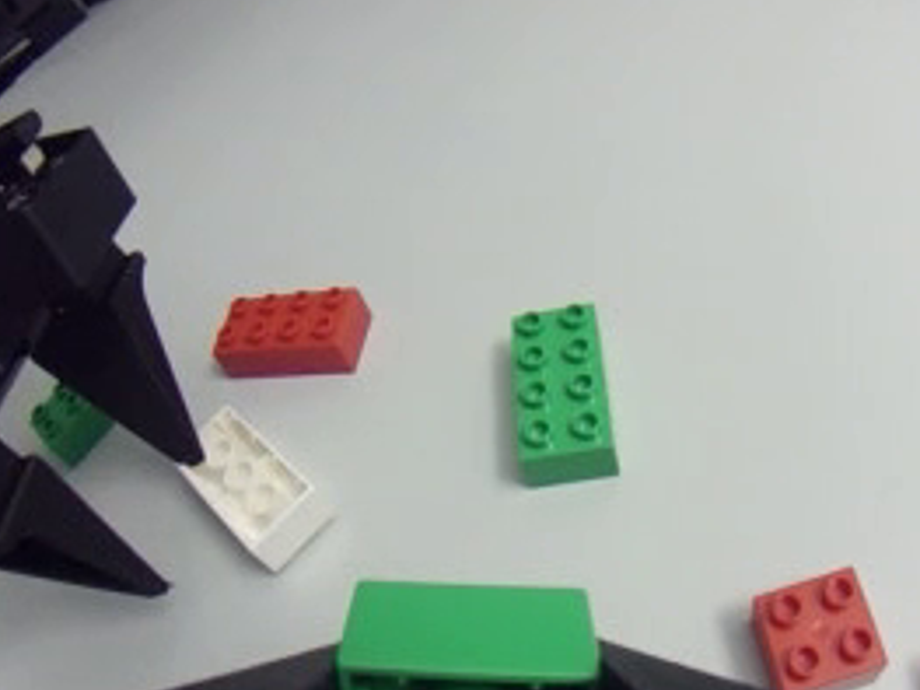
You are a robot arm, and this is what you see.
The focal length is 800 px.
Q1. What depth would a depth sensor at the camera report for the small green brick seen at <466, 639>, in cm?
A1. 9.7cm

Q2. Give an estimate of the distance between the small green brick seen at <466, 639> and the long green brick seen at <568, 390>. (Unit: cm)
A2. 17.7cm

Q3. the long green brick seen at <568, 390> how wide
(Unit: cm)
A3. 3.3cm

